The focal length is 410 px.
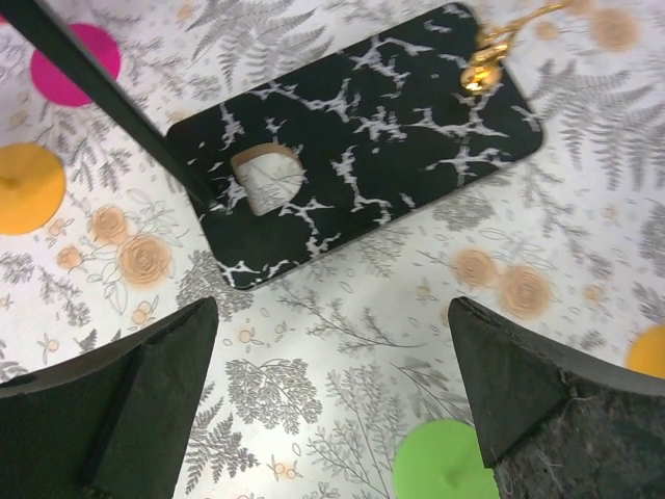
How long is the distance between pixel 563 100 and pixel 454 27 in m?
0.107

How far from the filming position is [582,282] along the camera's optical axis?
304mm

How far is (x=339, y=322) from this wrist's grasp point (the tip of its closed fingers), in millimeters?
154

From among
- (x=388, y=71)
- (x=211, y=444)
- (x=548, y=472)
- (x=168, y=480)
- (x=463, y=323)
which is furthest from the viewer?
(x=388, y=71)

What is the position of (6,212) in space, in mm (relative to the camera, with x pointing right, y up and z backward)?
(-255, 32, -311)

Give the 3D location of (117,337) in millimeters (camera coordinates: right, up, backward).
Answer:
(-162, -62, -299)

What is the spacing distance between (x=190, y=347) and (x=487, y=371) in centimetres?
8.6

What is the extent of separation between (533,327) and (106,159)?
0.354 m

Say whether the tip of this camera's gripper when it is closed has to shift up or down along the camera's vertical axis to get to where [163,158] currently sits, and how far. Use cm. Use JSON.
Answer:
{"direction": "up", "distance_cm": 6.8}

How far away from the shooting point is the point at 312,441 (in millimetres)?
287

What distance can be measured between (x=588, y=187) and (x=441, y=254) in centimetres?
13.0

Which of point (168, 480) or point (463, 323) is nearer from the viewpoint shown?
point (168, 480)

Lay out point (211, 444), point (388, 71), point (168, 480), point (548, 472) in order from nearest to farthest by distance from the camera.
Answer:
point (548, 472) < point (168, 480) < point (211, 444) < point (388, 71)

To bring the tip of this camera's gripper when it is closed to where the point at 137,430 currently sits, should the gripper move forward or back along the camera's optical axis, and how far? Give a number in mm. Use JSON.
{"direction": "back", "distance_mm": 59}

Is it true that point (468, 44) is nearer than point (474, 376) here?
No

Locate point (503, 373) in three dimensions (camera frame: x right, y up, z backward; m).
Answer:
(0.042, -0.030, -0.102)

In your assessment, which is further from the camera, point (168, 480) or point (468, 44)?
point (468, 44)

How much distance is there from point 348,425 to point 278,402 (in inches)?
2.06

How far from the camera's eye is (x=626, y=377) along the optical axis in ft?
0.243

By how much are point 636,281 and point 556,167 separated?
0.343 ft

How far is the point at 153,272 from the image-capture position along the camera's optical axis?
0.306m

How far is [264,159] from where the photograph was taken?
1.051 feet

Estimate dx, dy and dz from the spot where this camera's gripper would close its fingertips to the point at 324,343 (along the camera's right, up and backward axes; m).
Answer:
(-0.008, -0.047, -0.149)

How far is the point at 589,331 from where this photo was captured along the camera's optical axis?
29.9cm

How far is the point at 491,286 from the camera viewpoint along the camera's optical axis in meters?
0.304

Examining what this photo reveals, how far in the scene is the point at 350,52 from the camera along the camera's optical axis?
31.5cm

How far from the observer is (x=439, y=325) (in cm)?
30.0
